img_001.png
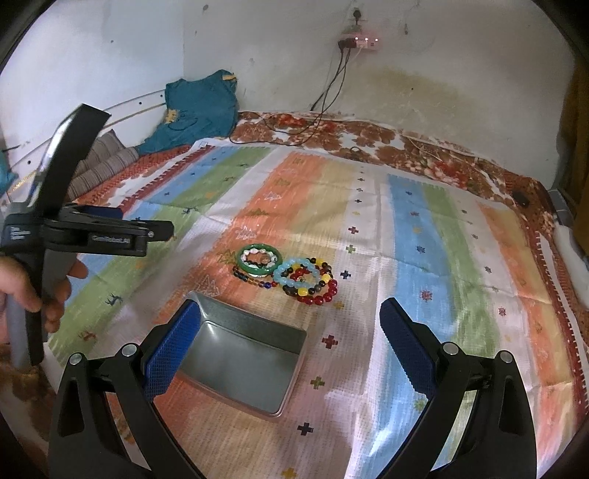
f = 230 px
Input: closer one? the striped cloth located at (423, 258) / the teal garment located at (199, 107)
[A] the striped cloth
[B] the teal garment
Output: [A]
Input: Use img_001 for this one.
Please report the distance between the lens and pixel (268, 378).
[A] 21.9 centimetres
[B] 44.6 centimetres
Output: [A]
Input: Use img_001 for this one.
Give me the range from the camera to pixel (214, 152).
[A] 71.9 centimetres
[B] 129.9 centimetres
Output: [A]
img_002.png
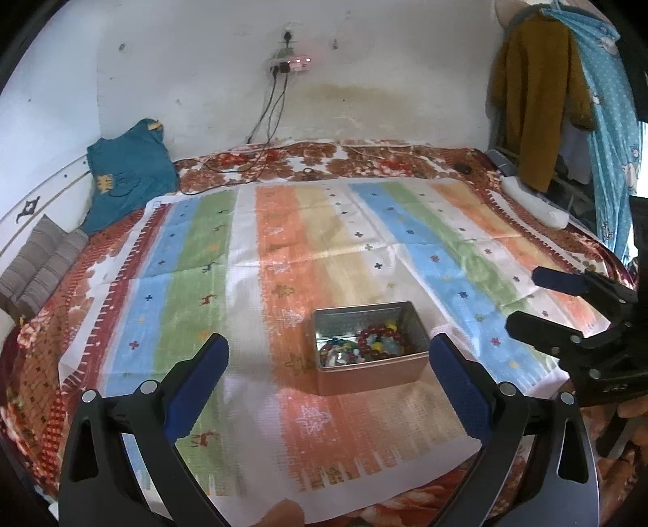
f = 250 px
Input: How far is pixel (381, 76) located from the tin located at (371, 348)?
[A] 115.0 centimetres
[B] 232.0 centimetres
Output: [A]
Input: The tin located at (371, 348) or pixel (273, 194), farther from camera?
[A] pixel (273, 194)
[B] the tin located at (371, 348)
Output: [A]
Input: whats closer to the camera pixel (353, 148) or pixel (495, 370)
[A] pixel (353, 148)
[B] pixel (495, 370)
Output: [B]
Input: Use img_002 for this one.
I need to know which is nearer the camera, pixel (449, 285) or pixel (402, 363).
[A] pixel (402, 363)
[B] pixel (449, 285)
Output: [A]
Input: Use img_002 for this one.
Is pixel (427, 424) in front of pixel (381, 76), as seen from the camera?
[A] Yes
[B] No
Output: [A]
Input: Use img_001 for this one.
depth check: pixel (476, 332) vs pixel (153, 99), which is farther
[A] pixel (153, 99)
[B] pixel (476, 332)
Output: [A]
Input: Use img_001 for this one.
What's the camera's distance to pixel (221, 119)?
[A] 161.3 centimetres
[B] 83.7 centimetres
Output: [B]
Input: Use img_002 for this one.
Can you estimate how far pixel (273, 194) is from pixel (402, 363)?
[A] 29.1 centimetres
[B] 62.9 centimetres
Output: [B]
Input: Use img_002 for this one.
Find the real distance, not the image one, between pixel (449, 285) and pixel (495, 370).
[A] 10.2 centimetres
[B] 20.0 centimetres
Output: [B]
